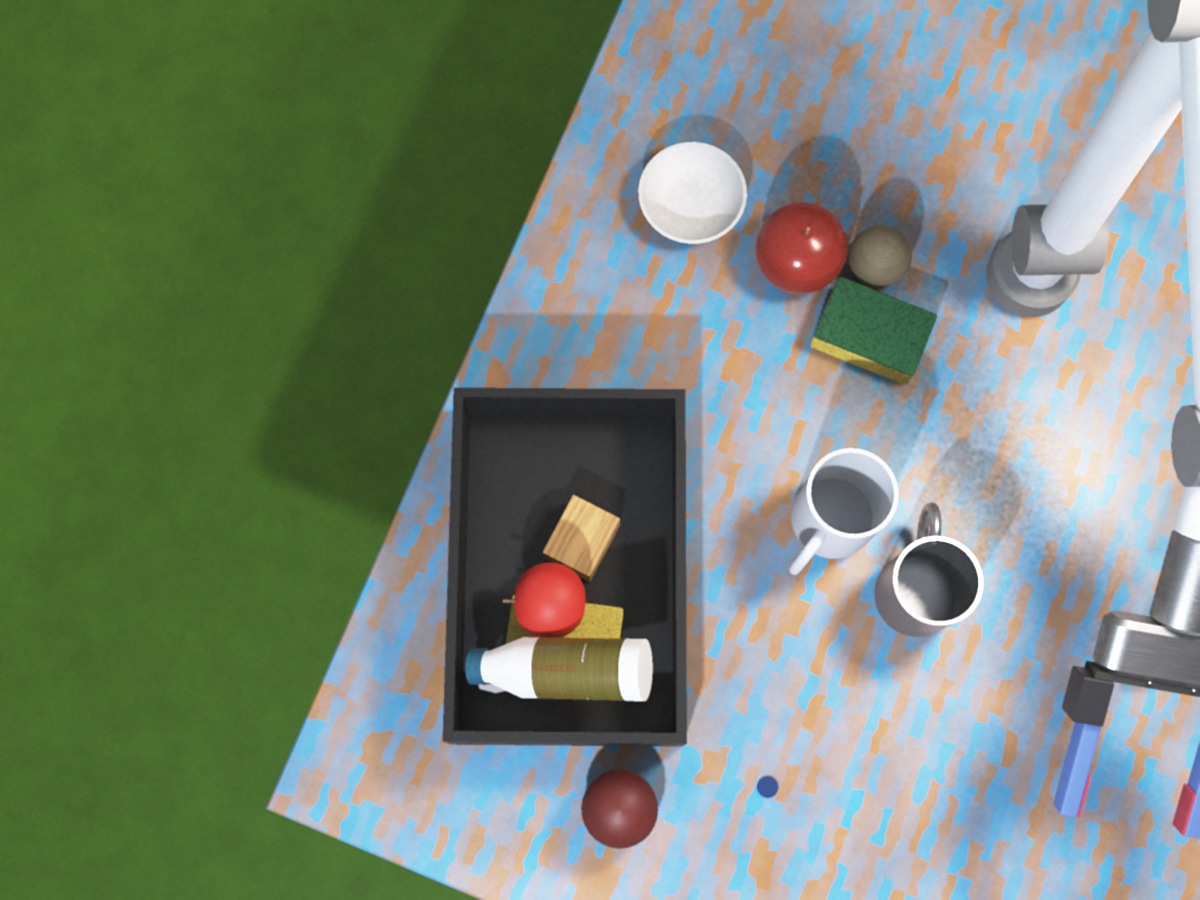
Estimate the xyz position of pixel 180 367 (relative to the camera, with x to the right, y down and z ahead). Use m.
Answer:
(-0.631, -0.124, 2.294)

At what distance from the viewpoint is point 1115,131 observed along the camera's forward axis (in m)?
1.115

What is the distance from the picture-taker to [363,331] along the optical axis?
7.563ft

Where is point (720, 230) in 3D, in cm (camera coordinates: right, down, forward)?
(11.1, -20.2, 140.6)

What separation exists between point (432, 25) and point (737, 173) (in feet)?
3.801

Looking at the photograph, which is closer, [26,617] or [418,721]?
[418,721]

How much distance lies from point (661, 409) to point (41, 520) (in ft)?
4.130

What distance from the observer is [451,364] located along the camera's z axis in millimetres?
2293

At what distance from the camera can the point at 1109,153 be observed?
1.139 meters

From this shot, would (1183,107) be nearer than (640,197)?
Yes

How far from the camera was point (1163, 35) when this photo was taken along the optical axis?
980 millimetres

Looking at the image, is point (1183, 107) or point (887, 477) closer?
point (1183, 107)

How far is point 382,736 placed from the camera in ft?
4.340

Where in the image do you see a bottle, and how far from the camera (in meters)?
(566, 668), 1.225 meters

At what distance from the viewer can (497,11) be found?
95.38 inches

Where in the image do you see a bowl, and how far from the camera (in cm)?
(692, 192), 143.0 cm

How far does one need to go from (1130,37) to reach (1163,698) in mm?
629

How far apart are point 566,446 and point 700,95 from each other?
1.203 feet

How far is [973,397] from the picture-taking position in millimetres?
1388
